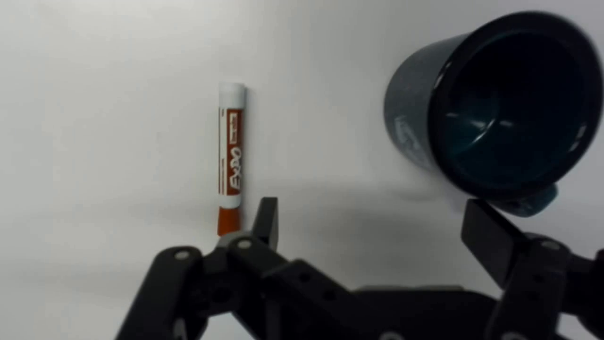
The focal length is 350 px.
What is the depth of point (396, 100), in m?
0.22
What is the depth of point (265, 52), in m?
0.25
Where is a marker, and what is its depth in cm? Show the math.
Location: (231, 91)
Edges: (219, 159), (241, 159)
Span in the image = 241 - 219 = 22 px
Physical span ~ 1.6 cm
Depth = focal length * physical span / span in the image = 350 * 1.6 / 22 = 25.5 cm
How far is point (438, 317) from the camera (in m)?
0.09
